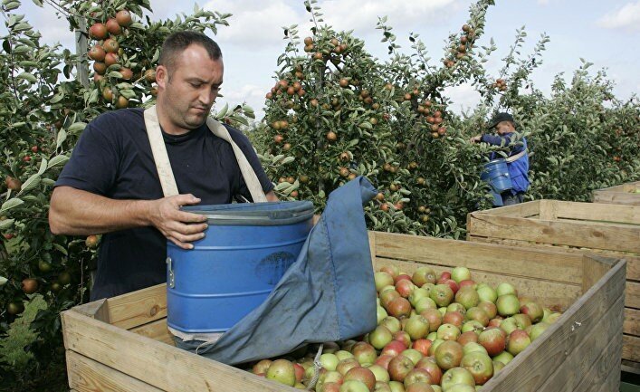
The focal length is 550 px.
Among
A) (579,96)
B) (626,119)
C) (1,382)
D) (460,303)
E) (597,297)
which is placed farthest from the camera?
(626,119)

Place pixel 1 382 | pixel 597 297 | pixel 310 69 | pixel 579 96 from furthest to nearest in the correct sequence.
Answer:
pixel 579 96
pixel 310 69
pixel 1 382
pixel 597 297

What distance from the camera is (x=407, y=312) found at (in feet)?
7.98

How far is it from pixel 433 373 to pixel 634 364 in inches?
98.9

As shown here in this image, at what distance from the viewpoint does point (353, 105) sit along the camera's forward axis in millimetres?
4578

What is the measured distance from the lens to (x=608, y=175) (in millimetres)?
9773

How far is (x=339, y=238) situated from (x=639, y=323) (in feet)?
8.94

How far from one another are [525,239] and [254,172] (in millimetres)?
2254

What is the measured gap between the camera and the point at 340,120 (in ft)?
15.5

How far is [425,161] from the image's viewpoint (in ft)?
19.6

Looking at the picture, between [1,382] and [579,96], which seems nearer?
[1,382]

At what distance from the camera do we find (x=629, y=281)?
354 cm

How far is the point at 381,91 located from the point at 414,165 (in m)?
1.09

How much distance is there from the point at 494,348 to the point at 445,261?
0.82 metres

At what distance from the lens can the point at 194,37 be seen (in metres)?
2.11

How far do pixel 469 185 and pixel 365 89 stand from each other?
78.5 inches

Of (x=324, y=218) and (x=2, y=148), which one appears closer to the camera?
(x=324, y=218)

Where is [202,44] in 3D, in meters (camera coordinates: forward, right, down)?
(2.11, -0.45, -0.58)

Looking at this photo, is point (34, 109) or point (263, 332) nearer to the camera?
point (263, 332)

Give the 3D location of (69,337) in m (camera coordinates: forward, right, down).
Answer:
(1.80, -0.82, 0.46)

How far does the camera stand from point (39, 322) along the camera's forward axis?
9.53ft

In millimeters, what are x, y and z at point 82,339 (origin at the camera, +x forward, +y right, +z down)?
(1750, -754, 455)

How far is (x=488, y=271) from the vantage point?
8.82 feet
